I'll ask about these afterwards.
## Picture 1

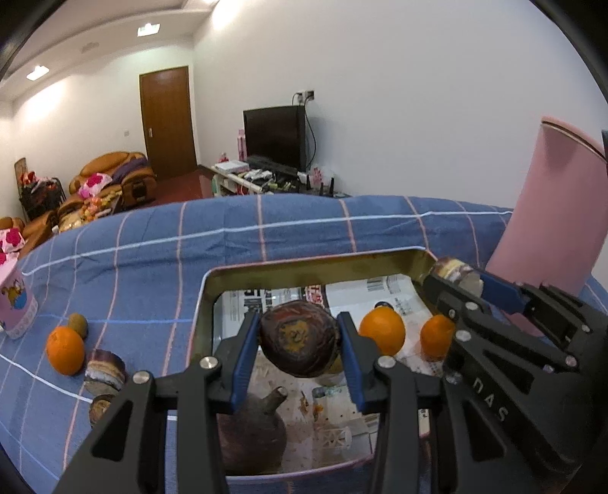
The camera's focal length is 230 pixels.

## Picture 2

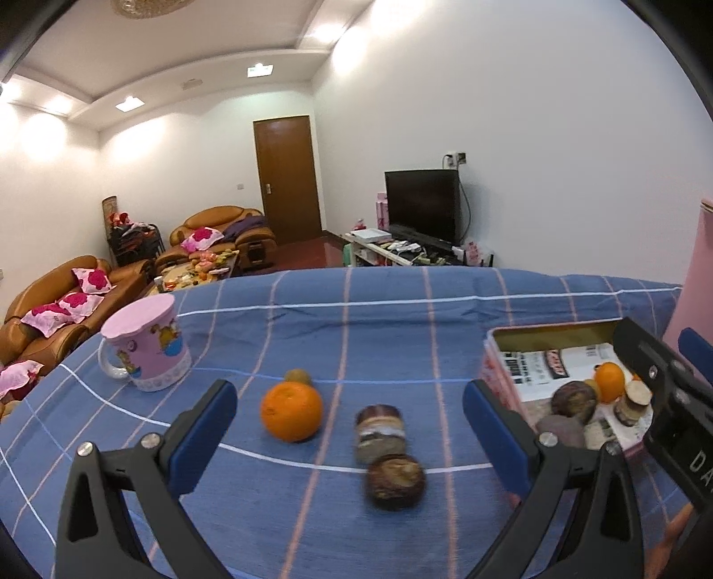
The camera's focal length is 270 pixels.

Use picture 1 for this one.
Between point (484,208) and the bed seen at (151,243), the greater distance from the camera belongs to point (484,208).
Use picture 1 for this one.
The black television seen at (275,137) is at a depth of 1.497 metres.
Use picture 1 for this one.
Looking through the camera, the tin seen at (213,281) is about 0.179 metres away.
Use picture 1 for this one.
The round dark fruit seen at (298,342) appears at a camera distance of 0.102 metres.
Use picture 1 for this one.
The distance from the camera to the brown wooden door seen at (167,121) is 3.036 metres.
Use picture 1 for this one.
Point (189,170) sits 3.774 metres from the camera.
